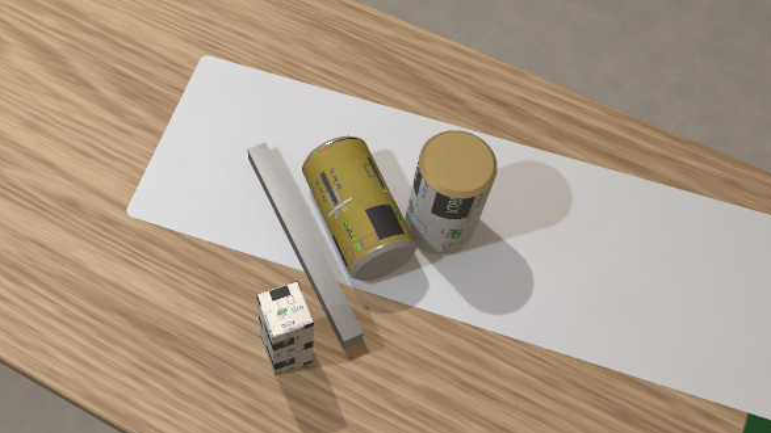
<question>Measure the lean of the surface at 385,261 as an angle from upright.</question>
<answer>0 degrees</answer>
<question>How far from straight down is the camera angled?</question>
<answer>27 degrees</answer>
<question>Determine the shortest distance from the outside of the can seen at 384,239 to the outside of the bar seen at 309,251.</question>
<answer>1.3 cm</answer>
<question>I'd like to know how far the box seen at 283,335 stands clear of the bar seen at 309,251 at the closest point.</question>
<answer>2.7 cm</answer>
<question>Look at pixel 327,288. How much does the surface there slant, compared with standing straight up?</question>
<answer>89 degrees</answer>
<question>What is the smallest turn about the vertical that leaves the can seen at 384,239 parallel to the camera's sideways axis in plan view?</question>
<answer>66 degrees</answer>
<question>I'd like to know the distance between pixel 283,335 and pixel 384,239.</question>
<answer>13.4 cm</answer>
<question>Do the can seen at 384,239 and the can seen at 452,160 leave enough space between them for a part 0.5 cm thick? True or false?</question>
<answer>True</answer>
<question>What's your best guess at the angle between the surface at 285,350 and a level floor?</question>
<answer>90 degrees</answer>
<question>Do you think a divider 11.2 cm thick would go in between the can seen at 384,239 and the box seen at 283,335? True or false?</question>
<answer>False</answer>
